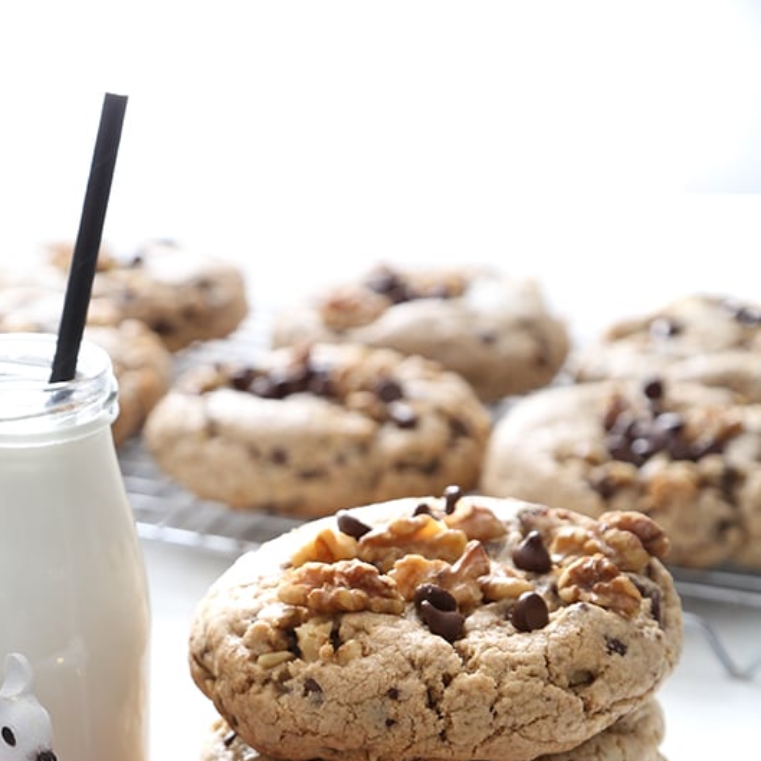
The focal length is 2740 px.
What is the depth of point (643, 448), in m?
0.808
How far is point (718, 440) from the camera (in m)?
0.806
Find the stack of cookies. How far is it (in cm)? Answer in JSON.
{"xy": [433, 748], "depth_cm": 58.6}
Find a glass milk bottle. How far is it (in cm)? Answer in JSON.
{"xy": [42, 604], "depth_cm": 61.4}
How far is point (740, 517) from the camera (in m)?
0.790
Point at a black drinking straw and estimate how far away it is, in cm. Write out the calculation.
Pixel: (88, 240)
Endpoints: (61, 380), (112, 95)
Size in pixels = √((112 − 61)² + (380 − 95)²) = 290 px
Physical size ≈ 6.3 cm
Depth = focal length × physical size / size in pixels = 2740 × 6.3 / 290 = 59.5 cm
